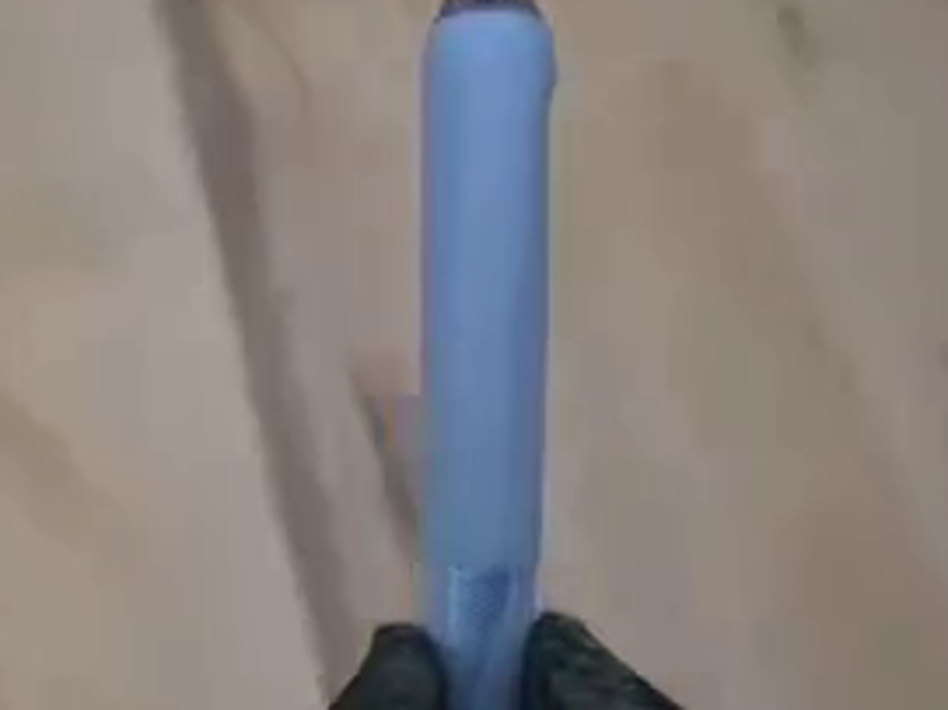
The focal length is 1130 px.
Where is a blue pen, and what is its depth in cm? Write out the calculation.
Pixel: (487, 295)
Opposite edges: (421, 500), (540, 500)
Apparent size = 540 − 421 = 119 px
Actual size ≈ 1.1 cm
Depth = focal length × actual size / apparent size = 1130 × 1.1 / 119 = 10.4 cm
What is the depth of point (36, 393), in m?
0.18
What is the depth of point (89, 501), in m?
0.17
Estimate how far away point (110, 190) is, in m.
0.19
